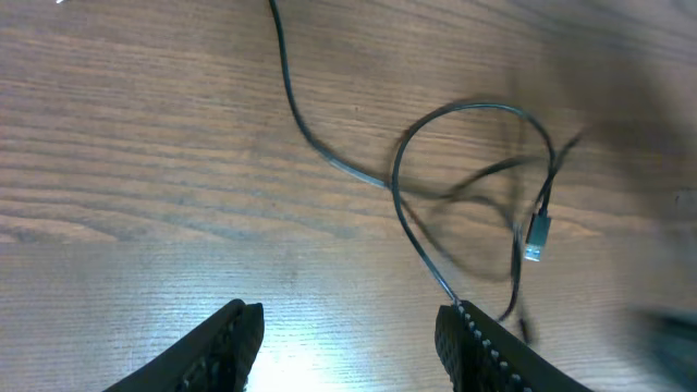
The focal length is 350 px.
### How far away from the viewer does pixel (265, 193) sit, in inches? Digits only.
11.0

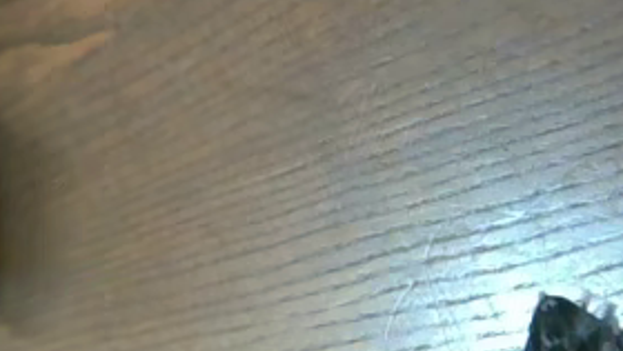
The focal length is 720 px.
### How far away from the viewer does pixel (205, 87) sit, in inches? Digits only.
8.2

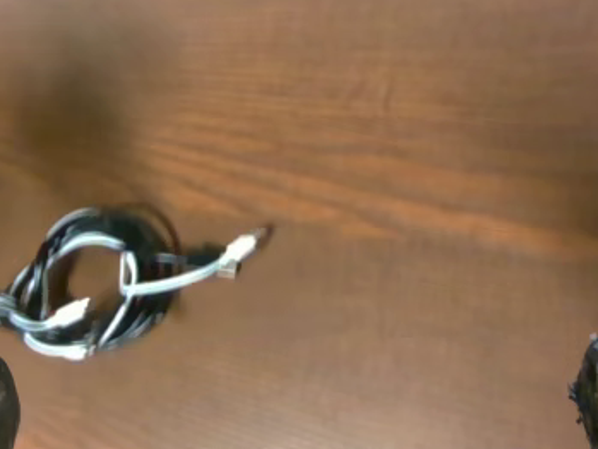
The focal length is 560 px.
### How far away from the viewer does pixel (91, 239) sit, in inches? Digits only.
15.3

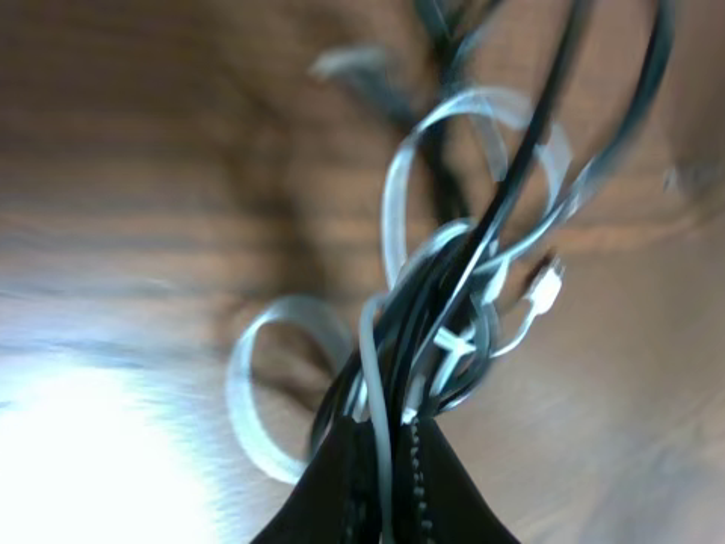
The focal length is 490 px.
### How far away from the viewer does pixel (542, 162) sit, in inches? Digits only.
8.7

